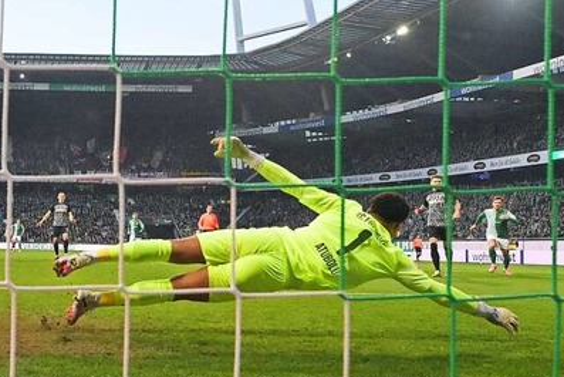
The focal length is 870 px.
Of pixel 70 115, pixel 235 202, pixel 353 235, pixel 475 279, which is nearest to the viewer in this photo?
pixel 235 202

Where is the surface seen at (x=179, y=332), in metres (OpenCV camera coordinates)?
(-0.78, 1.10, 6.76)

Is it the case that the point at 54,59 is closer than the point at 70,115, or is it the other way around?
the point at 54,59

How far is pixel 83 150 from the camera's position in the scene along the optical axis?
3811 cm

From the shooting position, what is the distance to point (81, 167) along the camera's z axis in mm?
37154

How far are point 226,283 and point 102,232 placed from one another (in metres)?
27.1

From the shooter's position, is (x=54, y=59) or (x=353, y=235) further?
(x=54, y=59)

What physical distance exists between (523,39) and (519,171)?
4475 millimetres

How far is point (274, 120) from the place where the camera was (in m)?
35.5

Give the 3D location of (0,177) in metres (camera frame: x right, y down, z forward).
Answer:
(-1.20, -0.05, 3.79)

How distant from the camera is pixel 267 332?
684 centimetres

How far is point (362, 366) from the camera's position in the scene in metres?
5.38

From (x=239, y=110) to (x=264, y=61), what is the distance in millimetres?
4235

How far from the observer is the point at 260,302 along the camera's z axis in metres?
8.97

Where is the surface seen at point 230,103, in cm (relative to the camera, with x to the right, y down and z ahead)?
(-21, -35, 364)

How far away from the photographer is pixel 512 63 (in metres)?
30.6

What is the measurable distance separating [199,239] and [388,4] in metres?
20.1

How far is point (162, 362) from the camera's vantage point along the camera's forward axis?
5.43 metres

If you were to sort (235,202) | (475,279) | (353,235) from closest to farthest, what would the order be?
(235,202) → (353,235) → (475,279)

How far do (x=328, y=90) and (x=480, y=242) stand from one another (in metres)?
13.9

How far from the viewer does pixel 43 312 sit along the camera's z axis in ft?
25.2

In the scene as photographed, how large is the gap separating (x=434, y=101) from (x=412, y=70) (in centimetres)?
342

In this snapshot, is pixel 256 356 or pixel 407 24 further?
pixel 407 24
